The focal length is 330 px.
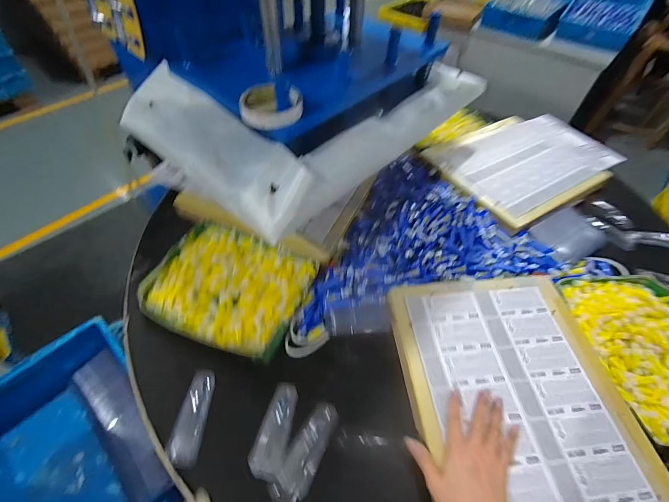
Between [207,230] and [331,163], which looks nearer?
[331,163]

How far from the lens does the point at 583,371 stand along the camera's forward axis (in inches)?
19.10

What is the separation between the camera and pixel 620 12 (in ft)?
6.389

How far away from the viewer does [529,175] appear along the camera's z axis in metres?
0.779

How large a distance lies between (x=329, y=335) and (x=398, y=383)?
12.9 cm

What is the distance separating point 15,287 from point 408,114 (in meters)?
1.659

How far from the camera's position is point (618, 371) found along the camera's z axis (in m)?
0.512

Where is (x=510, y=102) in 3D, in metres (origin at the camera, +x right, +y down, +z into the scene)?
(1.242, -1.049, 2.309)

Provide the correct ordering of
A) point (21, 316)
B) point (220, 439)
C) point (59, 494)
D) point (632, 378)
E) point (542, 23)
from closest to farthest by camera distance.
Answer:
point (220, 439)
point (632, 378)
point (59, 494)
point (21, 316)
point (542, 23)

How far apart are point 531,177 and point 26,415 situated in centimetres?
123.4

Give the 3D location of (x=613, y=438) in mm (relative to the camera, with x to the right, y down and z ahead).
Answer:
(370, 248, 432)

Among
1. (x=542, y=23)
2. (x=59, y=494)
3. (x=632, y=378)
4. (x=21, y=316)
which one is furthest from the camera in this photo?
(x=542, y=23)

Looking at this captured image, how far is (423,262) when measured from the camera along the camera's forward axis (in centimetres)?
61.7

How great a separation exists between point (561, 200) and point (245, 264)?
68.5 cm

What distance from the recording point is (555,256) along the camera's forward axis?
2.101ft

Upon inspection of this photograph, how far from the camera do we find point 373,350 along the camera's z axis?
0.528 meters

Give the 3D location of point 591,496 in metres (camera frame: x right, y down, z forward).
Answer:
(0.305, 0.292, 0.388)

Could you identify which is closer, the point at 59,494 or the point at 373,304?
the point at 373,304

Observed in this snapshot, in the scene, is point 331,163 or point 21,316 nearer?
point 331,163

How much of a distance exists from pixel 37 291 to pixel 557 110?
303.3 centimetres

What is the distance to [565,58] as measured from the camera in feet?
6.709

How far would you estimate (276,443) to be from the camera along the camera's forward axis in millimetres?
436

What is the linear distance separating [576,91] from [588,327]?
219.7cm
